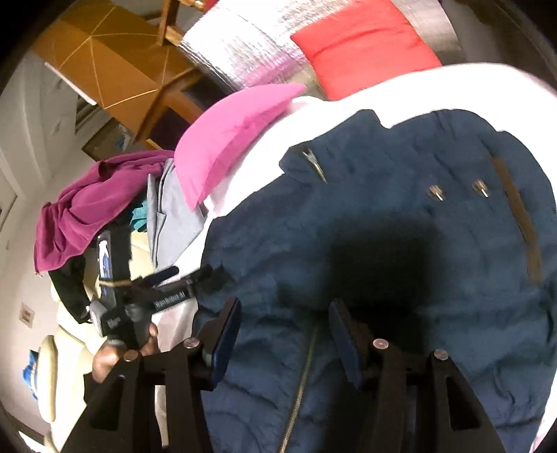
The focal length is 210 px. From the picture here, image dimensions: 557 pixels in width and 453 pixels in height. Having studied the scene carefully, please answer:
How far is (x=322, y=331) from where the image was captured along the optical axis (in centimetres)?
18.5

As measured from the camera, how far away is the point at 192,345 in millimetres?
73

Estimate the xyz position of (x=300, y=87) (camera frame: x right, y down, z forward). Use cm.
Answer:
(4.3, -35.0, 38.5)

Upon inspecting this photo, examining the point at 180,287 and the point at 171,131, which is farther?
the point at 171,131

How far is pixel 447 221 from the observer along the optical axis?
0.122 metres

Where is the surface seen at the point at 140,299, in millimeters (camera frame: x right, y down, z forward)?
(-152, 60, 189)

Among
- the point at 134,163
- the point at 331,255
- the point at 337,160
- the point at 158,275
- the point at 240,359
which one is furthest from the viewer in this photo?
the point at 134,163

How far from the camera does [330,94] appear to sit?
502 mm

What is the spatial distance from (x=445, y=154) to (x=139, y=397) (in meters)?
0.275

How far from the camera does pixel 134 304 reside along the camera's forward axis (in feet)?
0.592

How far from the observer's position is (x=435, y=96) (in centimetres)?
24.4

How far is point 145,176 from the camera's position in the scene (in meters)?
0.663

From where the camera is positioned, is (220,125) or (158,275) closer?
(158,275)

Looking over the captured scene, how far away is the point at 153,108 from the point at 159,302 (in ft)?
2.953

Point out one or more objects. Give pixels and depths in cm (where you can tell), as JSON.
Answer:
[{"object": "silver foil mat", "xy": [244, 52]}, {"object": "jacket", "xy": [400, 244], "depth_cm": 14.3}]

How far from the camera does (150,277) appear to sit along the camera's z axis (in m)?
0.289

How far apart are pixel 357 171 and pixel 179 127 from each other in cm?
87.4

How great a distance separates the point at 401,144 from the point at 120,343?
0.393m
